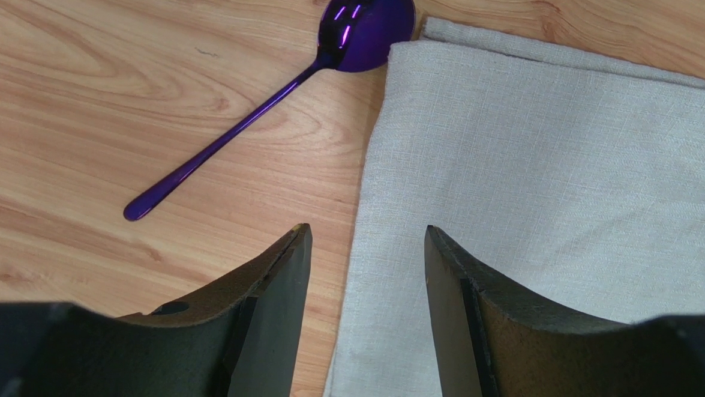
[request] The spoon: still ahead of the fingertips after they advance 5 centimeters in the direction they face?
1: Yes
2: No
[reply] 1
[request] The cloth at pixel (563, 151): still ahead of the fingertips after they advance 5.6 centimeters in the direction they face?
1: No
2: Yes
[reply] 2
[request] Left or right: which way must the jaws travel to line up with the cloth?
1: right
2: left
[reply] 1
